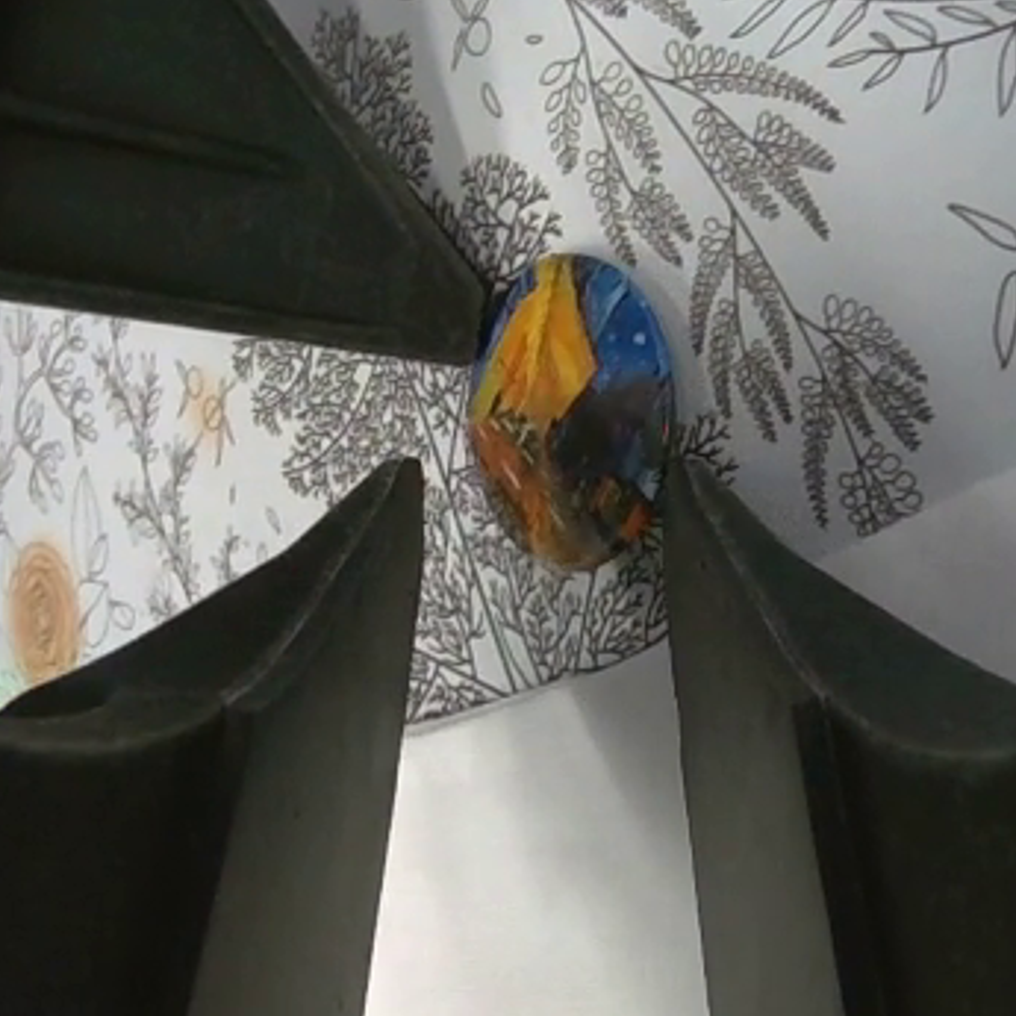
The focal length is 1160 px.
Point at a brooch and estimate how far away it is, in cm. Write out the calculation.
Location: (578, 407)
Edges: (571, 254), (571, 569)
Apparent size = 569 - 254 = 315 px
True size ~ 4.3 cm
Depth = focal length * true size / apparent size = 1160 * 4.3 / 315 = 15.8 cm
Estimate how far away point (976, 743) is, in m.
0.04
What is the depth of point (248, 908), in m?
0.07
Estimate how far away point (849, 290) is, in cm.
13.8
